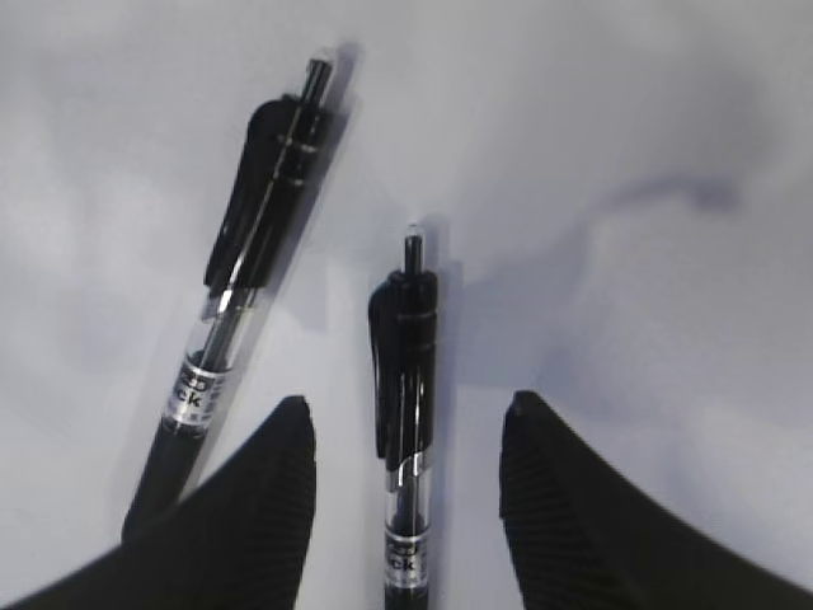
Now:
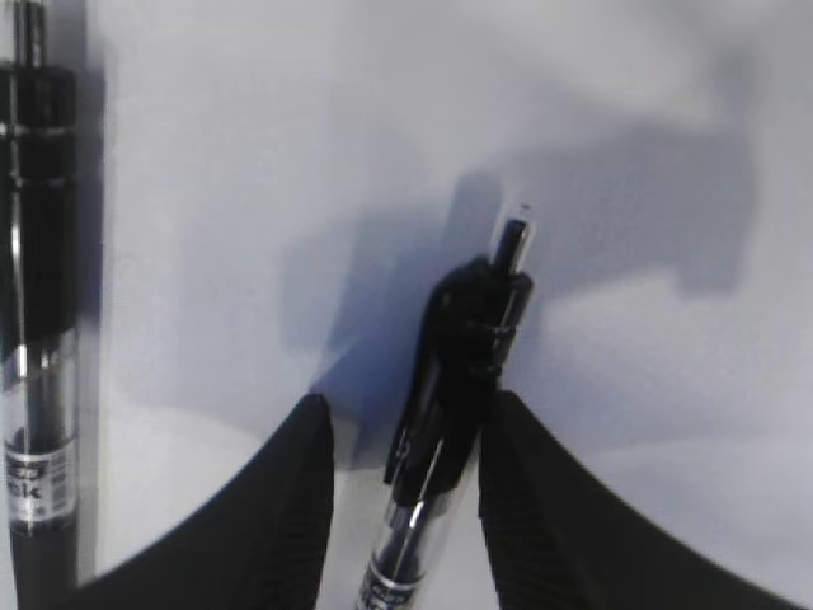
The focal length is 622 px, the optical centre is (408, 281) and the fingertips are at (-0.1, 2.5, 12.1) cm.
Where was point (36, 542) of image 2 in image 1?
[176, 440]
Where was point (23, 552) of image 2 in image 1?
[162, 446]
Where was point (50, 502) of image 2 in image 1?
[202, 412]
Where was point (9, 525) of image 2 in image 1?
[161, 421]
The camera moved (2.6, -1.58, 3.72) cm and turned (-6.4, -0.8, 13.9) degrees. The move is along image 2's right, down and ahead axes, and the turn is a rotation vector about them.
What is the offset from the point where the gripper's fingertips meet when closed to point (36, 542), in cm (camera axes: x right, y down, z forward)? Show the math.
In image 1: (176, 440)
Lens distortion: small
With the camera's turn undone = (176, 440) rotated by (6.4, 0.8, -13.9) degrees = (227, 416)
Parallax in x = 227 − 36 = 191 px
Pixels from centre = 227 − 408 = -181 px
Depth = (focal length × move right − pixels from centre × move ahead) ÷ parallax = (622 × 2.6 − (-181) × 3.72) ÷ 191 = (1617.2 − (-673.32)) ÷ 191 = 2290.52 ÷ 191 = 12.0 cm
Right of the camera = (x − centre x) × depth ÷ focal length = (36 − 408) × 12.0 ÷ 622 = -7.2 cm
Down from the camera = (y − centre y) × depth ÷ focal length = (542 − 281) × 12.0 ÷ 622 = 5.0 cm
Offset = (right, down, depth) − fingertips = (-7.2, 5.0, 12.0) − (-0.1, 2.5, 12.1) = (-7.1, 2.5, -0.1) cm
Between the fingers? no
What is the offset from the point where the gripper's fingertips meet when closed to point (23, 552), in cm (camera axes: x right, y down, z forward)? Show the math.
In image 1: (162, 446)
Lens distortion: small
With the camera's turn undone = (162, 446) rotated by (6.4, 0.8, -13.9) degrees = (216, 424)
Parallax in x = 216 − 23 = 193 px
Pixels from centre = 216 − 408 = -192 px
Depth = (focal length × move right − pixels from centre × move ahead) ÷ parallax = (622 × 2.6 − (-192) × 3.72) ÷ 193 = (1617.2 − (-714.24)) ÷ 193 = 2331.44 ÷ 193 = 12.1 cm
Right of the camera = (x − centre x) × depth ÷ focal length = (23 − 408) × 12.1 ÷ 622 = -7.5 cm
Down from the camera = (y − centre y) × depth ÷ focal length = (552 − 281) × 12.1 ÷ 622 = 5.3 cm
Offset = (right, down, depth) − fingertips = (-7.5, 5.3, 12.1) − (-0.1, 2.5, 12.1) = (-7.4, 2.8, 0.0) cm
Between the fingers? no
